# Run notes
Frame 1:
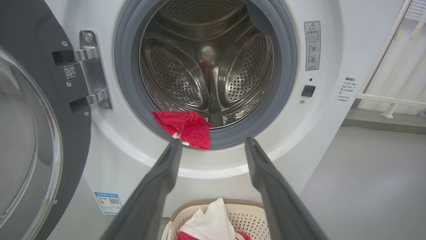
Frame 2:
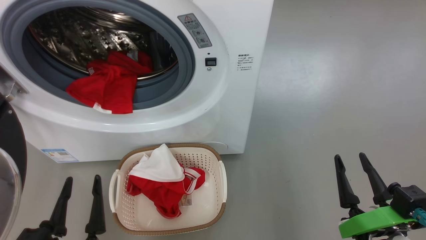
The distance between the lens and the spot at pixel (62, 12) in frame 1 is 22 cm.
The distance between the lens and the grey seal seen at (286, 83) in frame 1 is 30 cm.
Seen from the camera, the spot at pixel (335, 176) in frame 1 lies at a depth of 74 cm.
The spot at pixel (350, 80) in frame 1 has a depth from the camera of 28 cm.
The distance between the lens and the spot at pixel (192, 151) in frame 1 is 39 cm.
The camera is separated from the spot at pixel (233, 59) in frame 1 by 58 cm.
